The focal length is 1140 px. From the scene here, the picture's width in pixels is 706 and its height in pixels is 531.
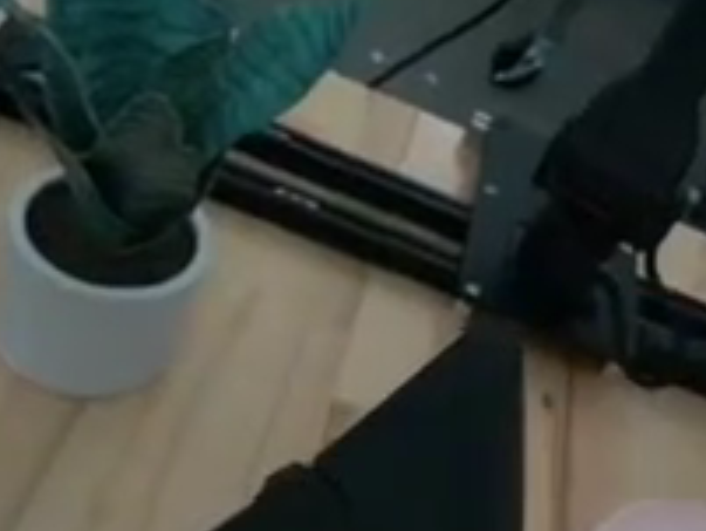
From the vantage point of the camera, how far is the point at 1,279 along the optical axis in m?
0.580

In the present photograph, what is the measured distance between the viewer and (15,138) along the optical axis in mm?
707

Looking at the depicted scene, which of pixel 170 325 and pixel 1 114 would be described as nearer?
pixel 170 325

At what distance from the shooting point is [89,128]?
1.639 ft

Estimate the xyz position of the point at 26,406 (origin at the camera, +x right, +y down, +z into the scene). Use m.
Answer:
(-0.151, 0.065, 0.584)

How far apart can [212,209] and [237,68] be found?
208mm

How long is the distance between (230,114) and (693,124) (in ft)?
0.923

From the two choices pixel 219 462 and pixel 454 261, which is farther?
pixel 454 261

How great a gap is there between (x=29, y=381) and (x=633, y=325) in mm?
368

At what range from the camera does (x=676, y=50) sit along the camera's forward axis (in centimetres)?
63.6

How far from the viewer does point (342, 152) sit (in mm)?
790

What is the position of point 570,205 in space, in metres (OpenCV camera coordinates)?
(0.136, -0.037, 0.701)

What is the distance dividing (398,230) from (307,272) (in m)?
0.073

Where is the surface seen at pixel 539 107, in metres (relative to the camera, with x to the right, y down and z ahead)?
(0.431, -0.365, 2.588)

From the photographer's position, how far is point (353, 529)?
0.068 metres

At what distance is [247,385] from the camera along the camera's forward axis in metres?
0.638

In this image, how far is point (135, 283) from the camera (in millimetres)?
570

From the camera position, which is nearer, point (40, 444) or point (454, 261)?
point (40, 444)

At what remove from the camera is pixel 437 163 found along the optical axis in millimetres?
836

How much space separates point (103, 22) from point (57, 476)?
0.208 meters

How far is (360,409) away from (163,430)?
4.31 inches
